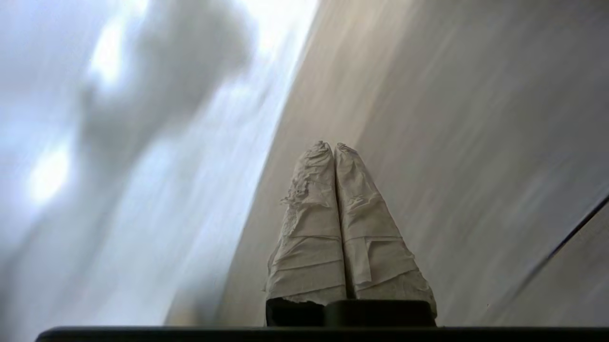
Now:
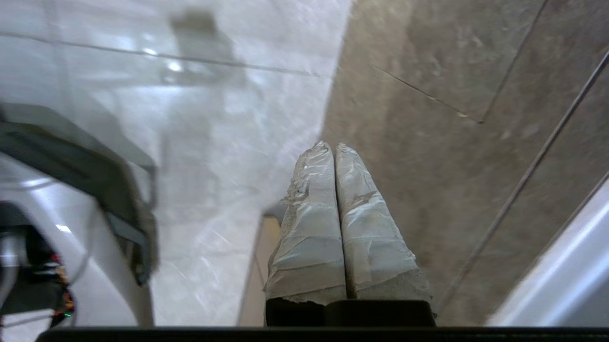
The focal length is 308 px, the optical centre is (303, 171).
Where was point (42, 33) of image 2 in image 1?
out of view
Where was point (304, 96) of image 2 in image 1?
[216, 192]
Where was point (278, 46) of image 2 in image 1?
[175, 136]
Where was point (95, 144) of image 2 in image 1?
out of view
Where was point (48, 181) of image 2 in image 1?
out of view
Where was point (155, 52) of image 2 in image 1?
out of view
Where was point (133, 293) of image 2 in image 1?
out of view
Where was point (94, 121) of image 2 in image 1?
out of view
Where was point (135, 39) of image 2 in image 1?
out of view
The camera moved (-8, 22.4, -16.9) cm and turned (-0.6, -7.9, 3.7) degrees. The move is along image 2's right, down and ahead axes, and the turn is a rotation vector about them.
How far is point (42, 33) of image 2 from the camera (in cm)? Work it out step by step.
In image 1: out of view, so can't triangulate
Depth by eye ≈ 52.5 cm
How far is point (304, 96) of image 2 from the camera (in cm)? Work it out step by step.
In image 1: (216, 192)
Lens distortion: small
Without the rotation = (216, 192) rotated by (0.6, 7.9, -3.7) degrees = (262, 192)
Parallax in y = 192 - 96 = 96 px
Pixels from centre = 192 - 171 = 21 px
Depth = (focal length * move down - pixels from centre * move ahead) / parallax = (308 * 22.4 - 21 * (-16.9)) / 96 = (6899.2 - (-354.9)) / 96 = 7254.1 / 96 = 75.6 cm
